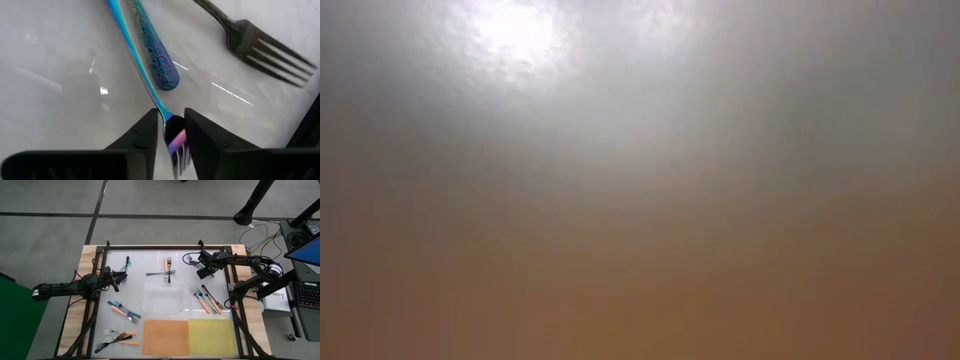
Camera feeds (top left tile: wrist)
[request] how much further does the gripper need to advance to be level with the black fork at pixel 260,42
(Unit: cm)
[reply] 4.0 cm.
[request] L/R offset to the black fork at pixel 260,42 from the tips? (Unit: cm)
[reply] Right by 7.1 cm.
